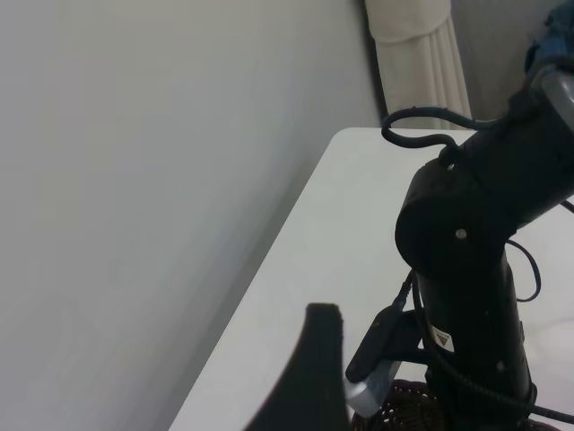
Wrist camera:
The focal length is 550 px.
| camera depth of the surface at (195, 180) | 86.7 cm |
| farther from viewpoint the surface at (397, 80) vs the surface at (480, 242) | the surface at (397, 80) |
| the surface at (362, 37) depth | 130.6 cm |
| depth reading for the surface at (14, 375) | 64.5 cm |
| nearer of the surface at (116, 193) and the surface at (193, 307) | the surface at (116, 193) |
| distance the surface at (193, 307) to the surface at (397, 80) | 79.4 cm |
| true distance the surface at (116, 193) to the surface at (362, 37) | 80.3 cm |
